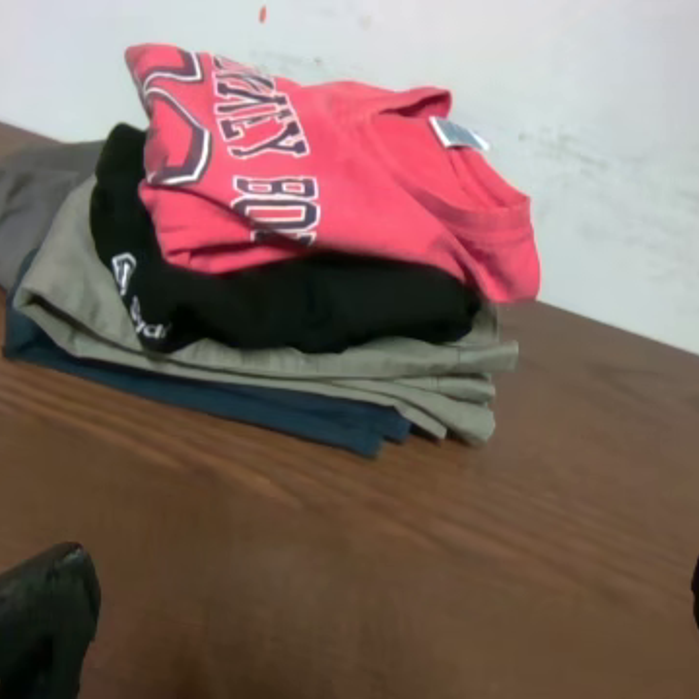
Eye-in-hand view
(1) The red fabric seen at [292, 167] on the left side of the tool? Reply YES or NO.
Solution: YES
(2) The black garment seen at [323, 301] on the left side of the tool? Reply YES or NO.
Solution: YES
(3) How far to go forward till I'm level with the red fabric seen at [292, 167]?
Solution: 28.2 cm
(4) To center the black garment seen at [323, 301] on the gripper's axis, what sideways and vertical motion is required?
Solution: left 4.0 cm; down 5.3 cm
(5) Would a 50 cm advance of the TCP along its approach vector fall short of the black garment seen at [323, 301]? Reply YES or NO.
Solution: NO
